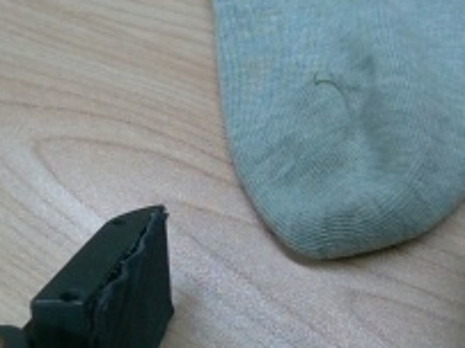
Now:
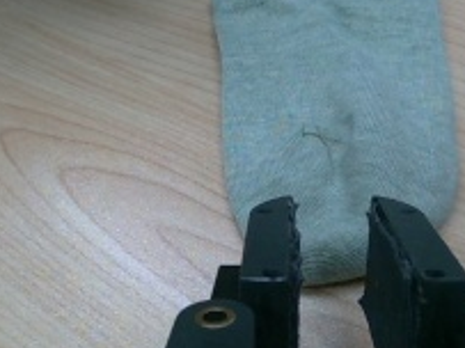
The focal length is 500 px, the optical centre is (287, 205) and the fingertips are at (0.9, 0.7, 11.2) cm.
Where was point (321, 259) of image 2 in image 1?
[350, 226]
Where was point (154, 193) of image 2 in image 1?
[146, 162]
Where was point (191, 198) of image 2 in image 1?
[190, 165]
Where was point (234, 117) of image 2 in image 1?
[233, 70]
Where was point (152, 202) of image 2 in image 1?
[144, 173]
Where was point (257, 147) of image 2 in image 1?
[262, 102]
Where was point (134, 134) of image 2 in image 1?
[119, 96]
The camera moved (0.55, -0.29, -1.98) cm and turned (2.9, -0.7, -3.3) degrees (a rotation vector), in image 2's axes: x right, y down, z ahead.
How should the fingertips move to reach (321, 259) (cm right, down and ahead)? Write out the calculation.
In image 1: (350, 226)
Lens distortion: small
Without the rotation = (350, 226) rotated by (-2.9, 0.7, 3.3) degrees = (354, 255)
Disparity in x = 354 - 321 = 33 px
Pixels from centre = 354 - 287 = 67 px
Depth = (focal length · move right - pixels from centre · move ahead) / disparity = (500 · 0.55 - 67 · (-1.98)) / 33 = (275 - (-132.66)) / 33 = 407.66 / 33 = 12.4 cm
Right of the camera = (x - centre x) · depth / focal length = (321 - 287) · 12.4 / 500 = 0.8 cm
Down from the camera = (y - centre y) · depth / focal length = (259 - 205) · 12.4 / 500 = 1.3 cm
From the fingertips = (right, down, depth) - fingertips = (0.8, 1.3, 12.4) - (0.9, 0.7, 11.2) = (-0.1, 0.6, 1.2) cm
If I closed now, would that point be between the fingertips? maybe
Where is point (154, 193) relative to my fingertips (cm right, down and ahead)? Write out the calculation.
In image 1: (146, 162)
Lens distortion: small
Without the rotation = (146, 162) rotated by (-2.9, 0.7, 3.3) degrees = (155, 180)
Disparity in y = 180 - 193 = -13 px
Pixels from centre = 180 - 205 = -25 px
Depth = (focal length · move down - pixels from centre · move ahead) / disparity = (500 · (-0.29) - (-25) · (-1.98)) / (-13) = (-145 - 49.5) / (-13) = -194.5 / (-13) = 15.0 cm
Right of the camera = (x - centre x) · depth / focal length = (154 - 287) · 15.0 / 500 = -4.0 cm
Down from the camera = (y - centre y) · depth / focal length = (193 - 205) · 15.0 / 500 = -0.4 cm
From the fingertips = (right, down, depth) - fingertips = (-4.0, -0.4, 15.0) - (0.9, 0.7, 11.2) = (-4.9, -1.1, 3.8) cm
If I closed now, would that point be between the fingertips? no
